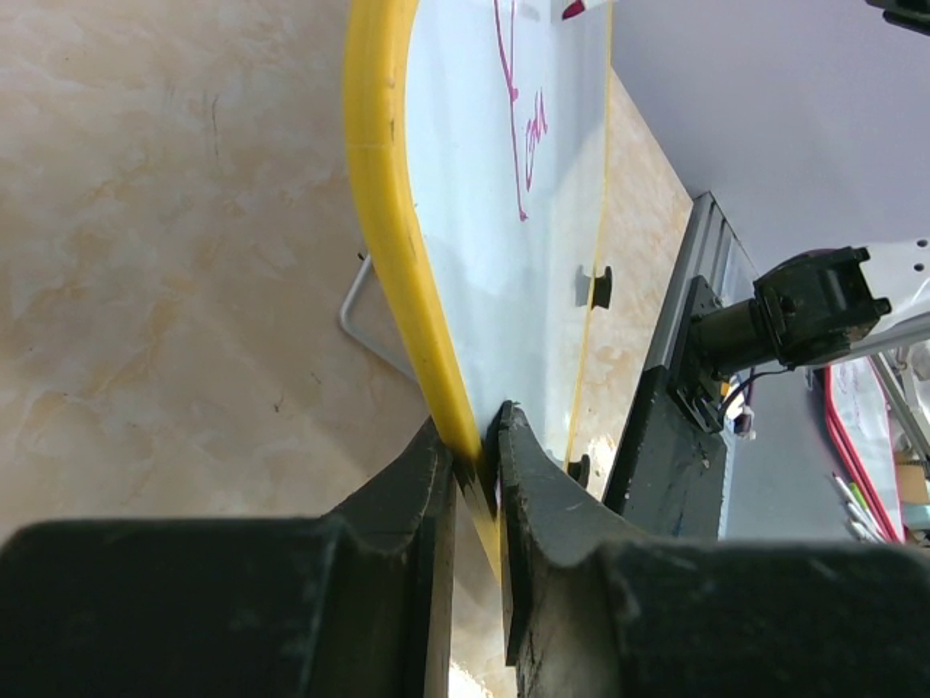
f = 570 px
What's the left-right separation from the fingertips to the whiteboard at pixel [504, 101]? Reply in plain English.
The off-center distance of the whiteboard from the gripper centerline is 6 mm right.
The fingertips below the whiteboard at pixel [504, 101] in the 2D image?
Yes.
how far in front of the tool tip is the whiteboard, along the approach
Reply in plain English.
Counting only the direction the gripper points, the whiteboard is ahead of the jaw tips by 38 mm.
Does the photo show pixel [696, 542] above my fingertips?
No.
